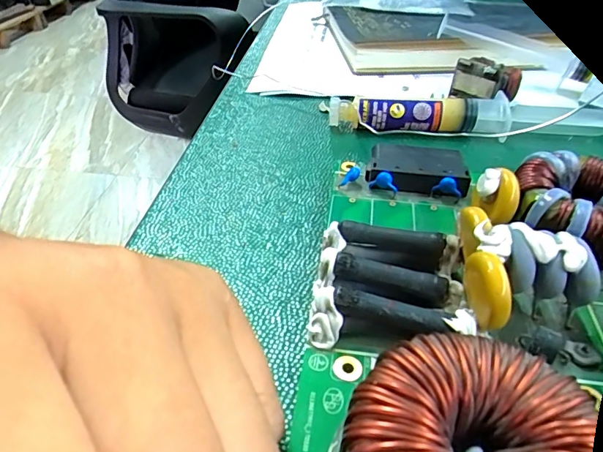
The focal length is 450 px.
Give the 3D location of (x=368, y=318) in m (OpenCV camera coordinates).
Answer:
(0.018, 0.026, 0.125)

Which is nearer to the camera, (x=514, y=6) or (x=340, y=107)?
(x=340, y=107)

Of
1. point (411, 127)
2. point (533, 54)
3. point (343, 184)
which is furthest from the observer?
point (533, 54)

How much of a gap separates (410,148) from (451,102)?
3.1 centimetres

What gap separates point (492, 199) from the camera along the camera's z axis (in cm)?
15.4

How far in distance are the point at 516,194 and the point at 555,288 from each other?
3.8cm

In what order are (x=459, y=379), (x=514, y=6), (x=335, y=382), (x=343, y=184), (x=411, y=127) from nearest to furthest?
(x=459, y=379) → (x=335, y=382) → (x=343, y=184) → (x=411, y=127) → (x=514, y=6)

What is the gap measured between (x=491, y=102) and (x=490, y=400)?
188 millimetres

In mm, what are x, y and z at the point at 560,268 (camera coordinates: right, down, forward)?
(70, 12, 122)

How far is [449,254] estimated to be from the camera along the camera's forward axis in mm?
143

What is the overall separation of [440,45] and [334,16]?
10.3cm

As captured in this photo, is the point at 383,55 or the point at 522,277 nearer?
the point at 522,277

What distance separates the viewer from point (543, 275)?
0.410ft

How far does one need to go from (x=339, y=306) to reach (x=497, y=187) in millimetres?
72

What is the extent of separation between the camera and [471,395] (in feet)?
0.300

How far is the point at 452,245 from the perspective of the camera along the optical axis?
0.143 metres

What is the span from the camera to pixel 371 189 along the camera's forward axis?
0.611ft

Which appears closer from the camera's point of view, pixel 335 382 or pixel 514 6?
pixel 335 382

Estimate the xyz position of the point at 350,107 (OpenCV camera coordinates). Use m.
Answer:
(0.025, -0.061, 0.231)

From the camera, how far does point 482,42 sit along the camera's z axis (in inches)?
11.59

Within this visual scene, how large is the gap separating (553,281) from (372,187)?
0.079 m

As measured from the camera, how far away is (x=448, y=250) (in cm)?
14.3

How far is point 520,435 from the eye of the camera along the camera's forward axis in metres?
0.086
